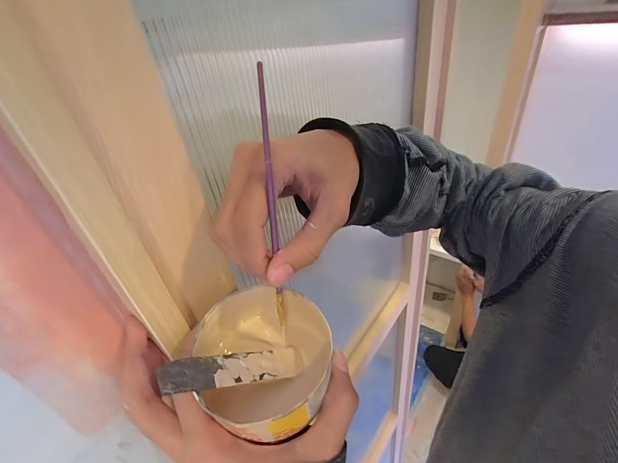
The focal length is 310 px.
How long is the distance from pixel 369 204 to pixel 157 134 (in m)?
0.16

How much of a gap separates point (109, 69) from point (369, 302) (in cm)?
72.0

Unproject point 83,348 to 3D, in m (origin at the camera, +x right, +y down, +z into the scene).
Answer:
(-0.133, 0.069, 0.186)

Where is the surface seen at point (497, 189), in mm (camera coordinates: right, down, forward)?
(203, -46, 337)

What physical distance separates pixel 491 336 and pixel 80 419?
381 millimetres

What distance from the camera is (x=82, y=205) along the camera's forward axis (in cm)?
14.7

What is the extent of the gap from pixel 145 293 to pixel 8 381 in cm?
7.5

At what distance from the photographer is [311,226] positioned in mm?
189

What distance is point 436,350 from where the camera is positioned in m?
2.07

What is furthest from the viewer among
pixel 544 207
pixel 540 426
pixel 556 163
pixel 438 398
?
pixel 438 398

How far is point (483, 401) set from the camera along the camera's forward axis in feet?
1.19

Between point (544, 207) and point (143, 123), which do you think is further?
point (544, 207)

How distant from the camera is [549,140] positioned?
1.68 meters

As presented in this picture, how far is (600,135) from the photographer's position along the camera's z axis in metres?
1.60

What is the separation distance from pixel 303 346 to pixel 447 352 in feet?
7.11

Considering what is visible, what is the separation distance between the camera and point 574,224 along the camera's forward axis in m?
0.27

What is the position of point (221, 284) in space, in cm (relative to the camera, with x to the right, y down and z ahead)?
(-6.9, 4.2, 24.7)

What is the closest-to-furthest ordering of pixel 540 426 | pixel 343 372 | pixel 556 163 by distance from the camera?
1. pixel 343 372
2. pixel 540 426
3. pixel 556 163

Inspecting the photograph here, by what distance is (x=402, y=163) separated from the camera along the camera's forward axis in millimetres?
269

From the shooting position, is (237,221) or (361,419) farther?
(361,419)

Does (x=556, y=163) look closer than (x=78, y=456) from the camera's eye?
No

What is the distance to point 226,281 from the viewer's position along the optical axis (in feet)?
0.82

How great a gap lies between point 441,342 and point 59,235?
263.8 cm
